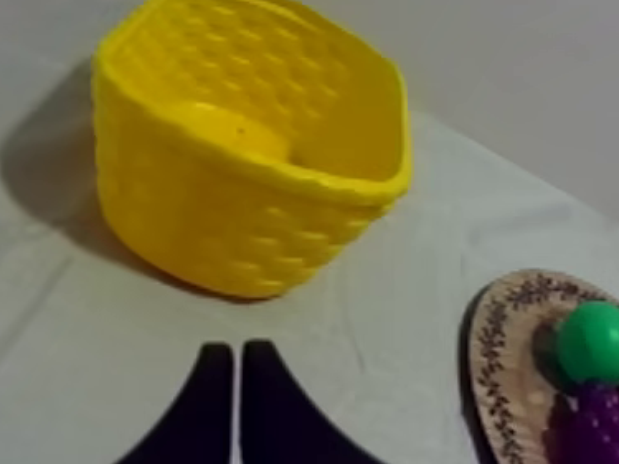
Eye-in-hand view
Q: Quick one: depth of the spot at pixel [614, 364], in cm? Leave out the unit.
A: 44.1
Q: Quick one: depth of the grapes located at [603, 453], in cm? Leave out the unit.
A: 37.5
Q: depth from camera for the spot at pixel [600, 101]
I need it in cm. Leave out the unit.
A: 66.4
Q: the depth at the spot at pixel [588, 459], in cm? Leave out the unit.
A: 37.9
Q: What's the range from the camera to the spot at pixel [311, 331], in cm? Leave out the unit.
A: 39.8
Q: Where along the depth axis is the spot at pixel [187, 266], counting from the camera, in cm? Leave out the unit.
A: 37.6
